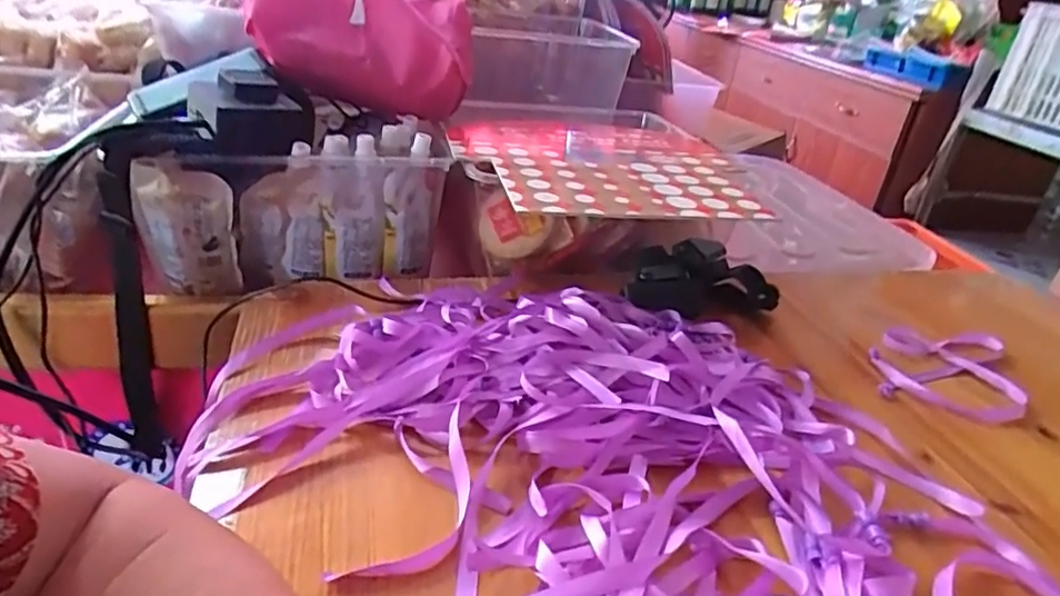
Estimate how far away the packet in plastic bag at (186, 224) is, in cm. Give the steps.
Opposite edges: (172, 156), (172, 292)
True size ≈ 12.1 cm
Apparent size = 292 - 156 = 136 px
Focal length ≈ 650 px
Distance from the camera = focal length * true size / apparent size = 650 * 12.1 / 136 = 57.8 cm
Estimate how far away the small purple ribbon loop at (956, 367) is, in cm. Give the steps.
Opposite edges: (868, 356), (1029, 399)
True size ≈ 13.7 cm
Apparent size = sqrt((1029 - 868)^2 + (399 - 356)^2) = 167 px
Distance from the camera = focal length * true size / apparent size = 650 * 13.7 / 167 = 53.3 cm
